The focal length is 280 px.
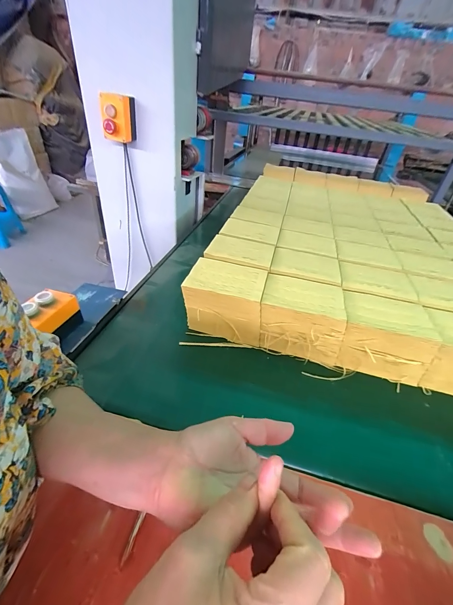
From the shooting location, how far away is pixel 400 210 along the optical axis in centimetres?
110.9

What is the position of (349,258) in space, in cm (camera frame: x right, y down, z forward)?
(32.0, -11.4, 72.4)

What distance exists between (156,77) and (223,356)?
739 millimetres

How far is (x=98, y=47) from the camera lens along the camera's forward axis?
73.7 cm

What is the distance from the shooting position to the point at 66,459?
245 millimetres

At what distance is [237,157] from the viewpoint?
2006mm

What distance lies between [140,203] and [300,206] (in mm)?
571

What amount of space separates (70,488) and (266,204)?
932 mm

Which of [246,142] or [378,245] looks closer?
[378,245]

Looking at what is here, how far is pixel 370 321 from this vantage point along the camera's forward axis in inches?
20.98

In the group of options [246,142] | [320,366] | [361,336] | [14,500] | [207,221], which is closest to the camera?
[14,500]

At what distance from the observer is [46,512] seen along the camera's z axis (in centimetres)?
34.6

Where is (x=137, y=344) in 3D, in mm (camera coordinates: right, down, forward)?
(-181, 86, 570)

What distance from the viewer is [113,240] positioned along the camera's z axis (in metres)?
1.067

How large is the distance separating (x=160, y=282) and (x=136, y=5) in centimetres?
65.8

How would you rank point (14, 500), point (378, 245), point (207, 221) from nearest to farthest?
point (14, 500) → point (378, 245) → point (207, 221)

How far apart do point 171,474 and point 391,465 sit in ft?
1.315

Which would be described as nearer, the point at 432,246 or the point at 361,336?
the point at 361,336

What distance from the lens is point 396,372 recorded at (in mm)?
552

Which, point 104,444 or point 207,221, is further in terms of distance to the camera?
point 207,221

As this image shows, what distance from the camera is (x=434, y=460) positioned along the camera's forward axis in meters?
0.457

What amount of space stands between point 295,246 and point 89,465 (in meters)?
0.657

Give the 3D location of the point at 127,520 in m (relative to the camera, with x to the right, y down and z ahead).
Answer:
(-0.124, 0.273, 0.350)
